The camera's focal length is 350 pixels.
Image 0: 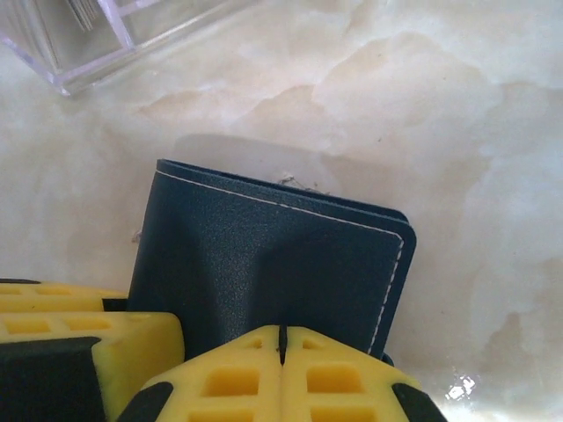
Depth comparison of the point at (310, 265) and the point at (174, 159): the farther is the point at (174, 159).
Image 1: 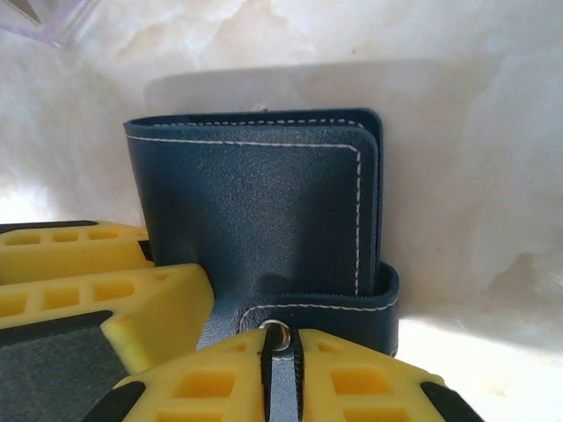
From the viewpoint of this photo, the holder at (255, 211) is 9 centimeters away.
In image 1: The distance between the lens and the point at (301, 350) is 8 centimeters.
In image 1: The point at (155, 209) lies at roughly 11 centimeters from the camera.
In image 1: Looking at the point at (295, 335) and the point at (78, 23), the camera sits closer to the point at (295, 335).
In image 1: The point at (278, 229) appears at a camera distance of 9 centimeters.
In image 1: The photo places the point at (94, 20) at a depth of 11 centimeters.
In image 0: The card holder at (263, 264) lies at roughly 9 centimeters from the camera.
